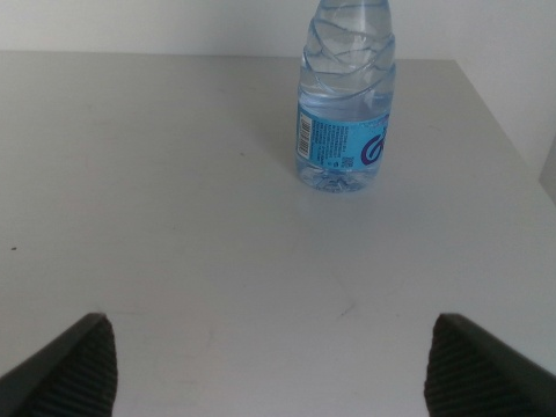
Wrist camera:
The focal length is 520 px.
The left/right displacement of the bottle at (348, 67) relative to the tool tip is 6 centimetres right.
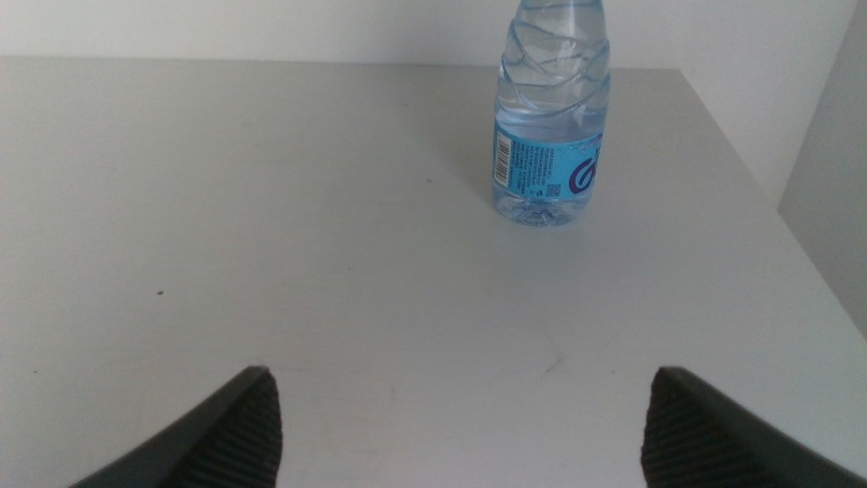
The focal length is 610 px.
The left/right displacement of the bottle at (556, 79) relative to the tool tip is 6 centimetres right.
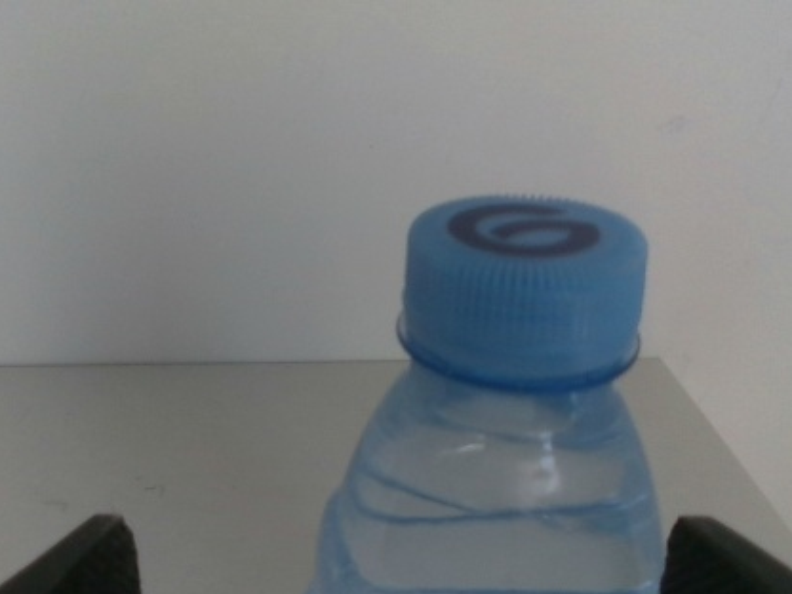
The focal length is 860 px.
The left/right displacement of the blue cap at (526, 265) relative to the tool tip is 7 centimetres right.
